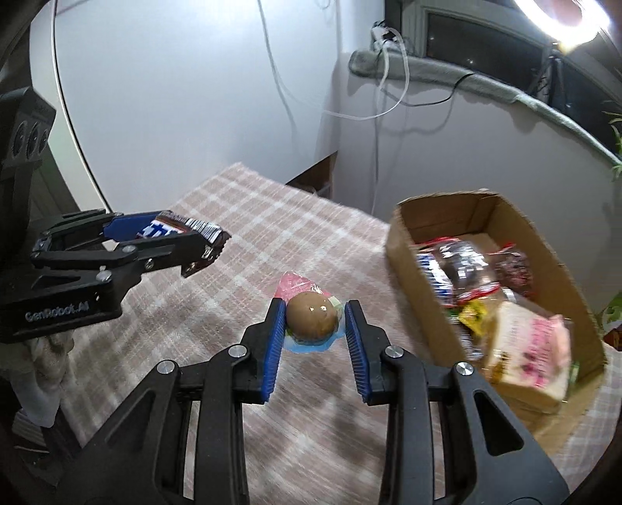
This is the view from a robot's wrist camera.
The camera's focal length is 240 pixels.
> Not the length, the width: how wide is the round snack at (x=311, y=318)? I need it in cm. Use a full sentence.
A gripper closing on the round snack at (x=311, y=318) needs an opening of about 2.4 centimeters.
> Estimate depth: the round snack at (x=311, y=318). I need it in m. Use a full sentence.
The distance between the lens and the round snack at (x=311, y=318) is 0.110 meters.
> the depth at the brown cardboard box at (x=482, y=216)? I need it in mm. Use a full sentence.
The range from the camera to the brown cardboard box at (x=482, y=216) is 244 millimeters.
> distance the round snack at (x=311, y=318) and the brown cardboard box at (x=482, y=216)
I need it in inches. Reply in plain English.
Straight-line distance, the round snack at (x=311, y=318) to the brown cardboard box at (x=482, y=216): 10.3 inches.
